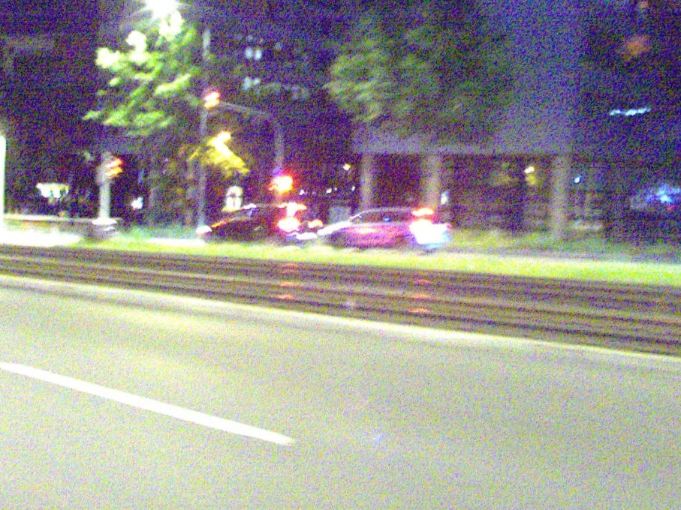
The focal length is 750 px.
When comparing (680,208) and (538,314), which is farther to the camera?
(680,208)

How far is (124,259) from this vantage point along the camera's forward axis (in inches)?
677

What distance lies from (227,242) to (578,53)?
2575 cm

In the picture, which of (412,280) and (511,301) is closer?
(511,301)

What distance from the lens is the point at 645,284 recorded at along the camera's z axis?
42.7ft

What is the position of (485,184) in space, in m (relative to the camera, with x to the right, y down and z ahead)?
(9.20, -4.47, 49.56)

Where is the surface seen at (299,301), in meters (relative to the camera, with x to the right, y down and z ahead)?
(-0.54, 0.58, 9.73)

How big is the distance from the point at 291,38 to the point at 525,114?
31071 mm

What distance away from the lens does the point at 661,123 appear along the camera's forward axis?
50.3m

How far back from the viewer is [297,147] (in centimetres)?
6770

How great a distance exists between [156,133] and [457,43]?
61.2 ft

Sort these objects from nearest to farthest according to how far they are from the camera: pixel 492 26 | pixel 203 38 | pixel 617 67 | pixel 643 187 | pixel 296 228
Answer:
pixel 296 228 → pixel 492 26 → pixel 203 38 → pixel 617 67 → pixel 643 187

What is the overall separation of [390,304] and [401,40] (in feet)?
70.1

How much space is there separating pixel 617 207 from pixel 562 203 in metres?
7.48

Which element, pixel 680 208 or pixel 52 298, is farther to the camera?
pixel 680 208

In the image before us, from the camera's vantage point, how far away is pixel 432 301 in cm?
1040

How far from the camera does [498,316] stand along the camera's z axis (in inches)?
381

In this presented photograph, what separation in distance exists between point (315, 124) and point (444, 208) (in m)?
26.9

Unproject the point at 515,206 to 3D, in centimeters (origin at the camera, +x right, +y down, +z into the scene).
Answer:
(1080, -301, 4839)

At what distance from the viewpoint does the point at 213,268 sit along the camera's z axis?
1556 centimetres

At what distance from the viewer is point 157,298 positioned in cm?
979

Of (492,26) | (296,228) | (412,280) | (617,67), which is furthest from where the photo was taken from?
(617,67)

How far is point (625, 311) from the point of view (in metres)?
10.3
